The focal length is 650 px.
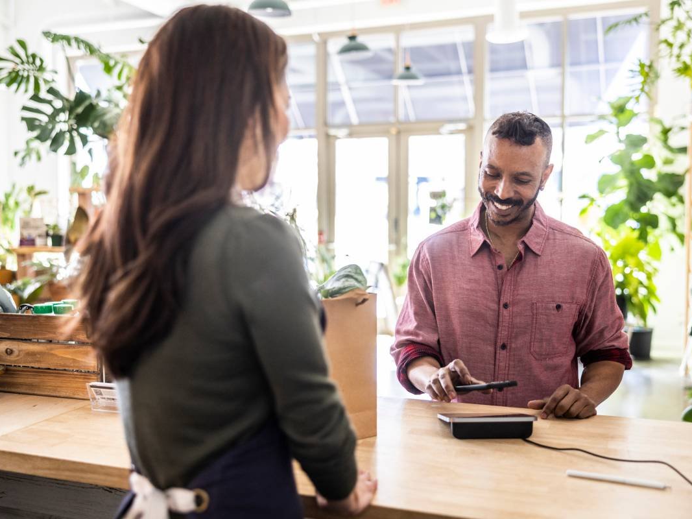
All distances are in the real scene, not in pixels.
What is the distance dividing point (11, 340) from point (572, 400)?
4.93 feet

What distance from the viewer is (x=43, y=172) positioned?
8.87 meters

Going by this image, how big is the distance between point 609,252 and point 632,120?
148 cm

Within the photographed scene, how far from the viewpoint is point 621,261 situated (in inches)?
237

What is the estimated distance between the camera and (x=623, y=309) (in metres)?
6.05

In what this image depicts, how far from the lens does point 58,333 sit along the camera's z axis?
5.76 feet

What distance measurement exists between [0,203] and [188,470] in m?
7.11

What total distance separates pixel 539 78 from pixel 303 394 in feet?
24.6

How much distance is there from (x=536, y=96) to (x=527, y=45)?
613mm

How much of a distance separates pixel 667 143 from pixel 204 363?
6176 millimetres

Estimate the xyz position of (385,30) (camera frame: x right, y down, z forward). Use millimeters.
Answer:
(478, -2770, 7861)

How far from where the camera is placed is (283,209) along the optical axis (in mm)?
1955

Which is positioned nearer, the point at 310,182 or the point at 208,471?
the point at 208,471

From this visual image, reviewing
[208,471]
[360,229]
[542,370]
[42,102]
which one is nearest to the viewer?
[208,471]

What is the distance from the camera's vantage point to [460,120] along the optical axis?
7677mm

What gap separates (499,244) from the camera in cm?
200

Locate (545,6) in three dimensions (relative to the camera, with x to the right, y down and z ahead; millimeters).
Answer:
(2191, -2781, 7168)

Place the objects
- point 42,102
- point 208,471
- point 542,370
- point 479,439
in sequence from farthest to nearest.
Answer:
point 42,102 → point 542,370 → point 479,439 → point 208,471

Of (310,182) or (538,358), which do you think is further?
(310,182)

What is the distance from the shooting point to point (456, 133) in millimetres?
7708

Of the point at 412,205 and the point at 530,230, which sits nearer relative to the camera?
the point at 530,230

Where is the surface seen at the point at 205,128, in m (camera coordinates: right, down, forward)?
(-0.19, -0.17, 0.86)

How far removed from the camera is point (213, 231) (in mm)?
852
